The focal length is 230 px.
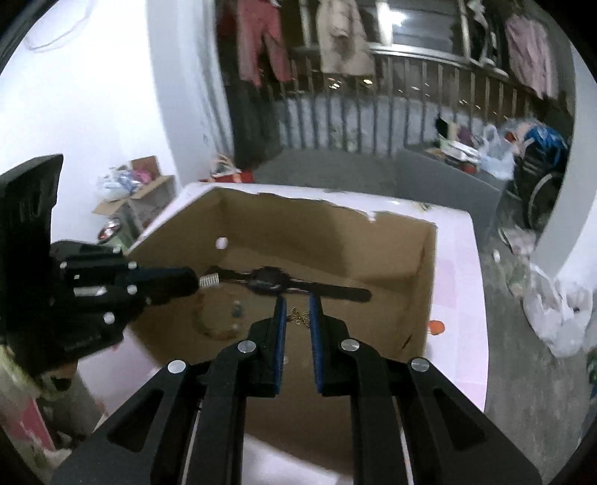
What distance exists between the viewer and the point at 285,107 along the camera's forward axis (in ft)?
6.661

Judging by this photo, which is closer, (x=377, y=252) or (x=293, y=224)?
(x=377, y=252)

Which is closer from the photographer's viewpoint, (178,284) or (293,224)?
(178,284)

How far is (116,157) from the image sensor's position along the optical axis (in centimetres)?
114.7

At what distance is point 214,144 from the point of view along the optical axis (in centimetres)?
126.1

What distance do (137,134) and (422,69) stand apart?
2.199 m

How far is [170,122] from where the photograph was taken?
3.231ft

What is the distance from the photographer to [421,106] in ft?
4.968

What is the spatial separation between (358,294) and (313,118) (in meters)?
2.190

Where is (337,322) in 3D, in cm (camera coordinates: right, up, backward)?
(1.8, -3.3, -9.7)

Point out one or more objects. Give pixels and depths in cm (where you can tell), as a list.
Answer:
- gold butterfly-shaped charm (299,318)
- blurred ring-shaped bracelet (209,323)
- watch (272,284): 29.6 cm

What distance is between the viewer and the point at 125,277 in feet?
0.409

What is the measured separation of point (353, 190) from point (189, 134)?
111.3 centimetres

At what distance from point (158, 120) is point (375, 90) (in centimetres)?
174.8

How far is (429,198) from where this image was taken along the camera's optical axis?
943 mm

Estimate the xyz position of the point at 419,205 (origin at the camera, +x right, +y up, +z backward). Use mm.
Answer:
(256, 88, -422)

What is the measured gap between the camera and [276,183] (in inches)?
66.23

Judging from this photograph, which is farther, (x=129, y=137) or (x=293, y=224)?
(x=129, y=137)
